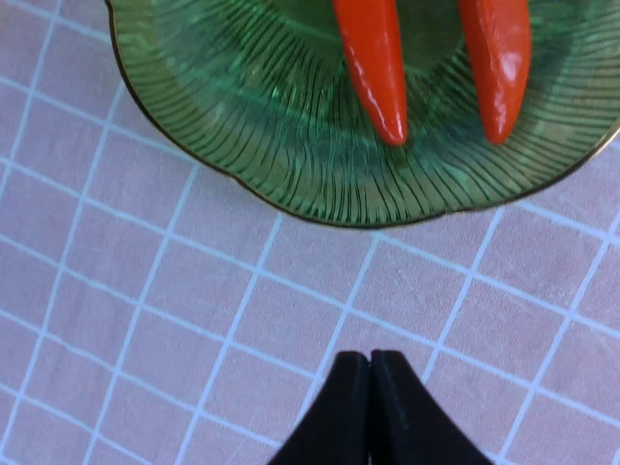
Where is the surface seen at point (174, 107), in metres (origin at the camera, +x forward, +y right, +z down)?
(0.275, -0.062, -0.057)

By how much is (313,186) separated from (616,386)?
0.18 metres

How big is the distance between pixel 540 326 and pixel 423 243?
0.07 meters

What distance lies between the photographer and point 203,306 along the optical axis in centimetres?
31.5

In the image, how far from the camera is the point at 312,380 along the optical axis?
0.31 meters

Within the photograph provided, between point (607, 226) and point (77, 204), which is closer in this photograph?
point (607, 226)

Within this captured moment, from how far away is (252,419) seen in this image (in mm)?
315

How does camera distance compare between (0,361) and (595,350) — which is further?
(0,361)

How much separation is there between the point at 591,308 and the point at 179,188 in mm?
215

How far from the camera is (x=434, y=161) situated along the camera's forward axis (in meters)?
0.27

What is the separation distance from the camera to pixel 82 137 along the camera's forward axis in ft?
1.05

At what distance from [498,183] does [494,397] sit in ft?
0.37

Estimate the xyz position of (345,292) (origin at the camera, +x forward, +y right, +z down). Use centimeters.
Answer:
(29.8, 1.8, 3.1)

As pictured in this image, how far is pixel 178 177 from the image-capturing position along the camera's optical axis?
311 mm

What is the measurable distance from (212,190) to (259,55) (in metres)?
0.07

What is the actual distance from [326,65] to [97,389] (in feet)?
0.70

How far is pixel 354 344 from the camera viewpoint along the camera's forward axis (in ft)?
0.98

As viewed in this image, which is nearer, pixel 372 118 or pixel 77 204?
pixel 372 118

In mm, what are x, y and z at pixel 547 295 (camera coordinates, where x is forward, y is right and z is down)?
(278, 116, 31)

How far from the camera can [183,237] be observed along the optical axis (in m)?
0.31

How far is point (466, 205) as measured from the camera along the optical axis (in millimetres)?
246
